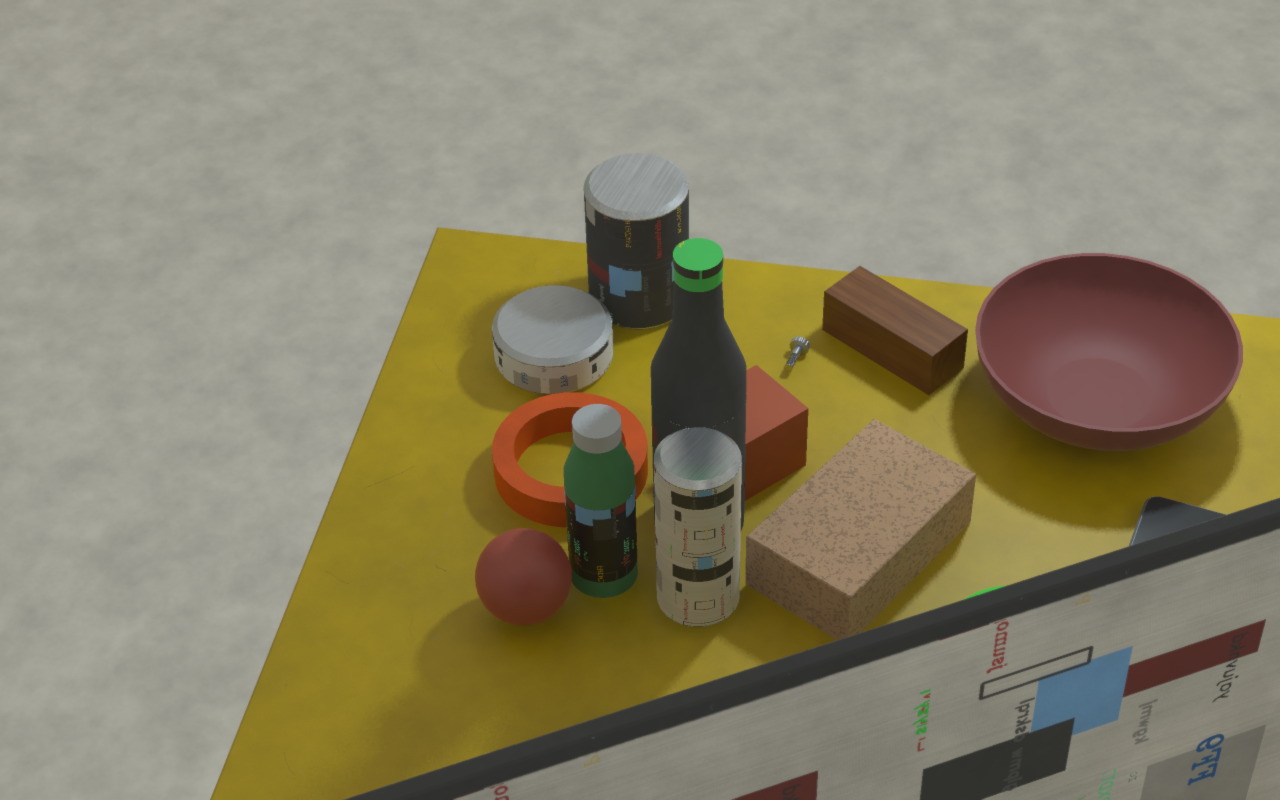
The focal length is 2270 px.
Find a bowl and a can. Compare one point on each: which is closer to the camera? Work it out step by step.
Bowl: at (1107, 350), depth ≈ 161.4 cm
Can: at (697, 526), depth ≈ 137.3 cm
Compare the depths: 137.3 < 161.4
Answer: can
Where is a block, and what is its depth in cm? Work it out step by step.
Pixel: (894, 330)
Opposite edges: (827, 289), (960, 369)
Size in pixels = sqrt((960 - 827)^2 + (369 - 289)^2) = 155 px
True size ≈ 11.0 cm
Distance = focal length * true size / size in pixels = 2270 * 11.0 / 155 = 161.1 cm
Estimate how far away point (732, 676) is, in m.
0.808
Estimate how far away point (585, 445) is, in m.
1.379
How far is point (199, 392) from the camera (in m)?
2.874
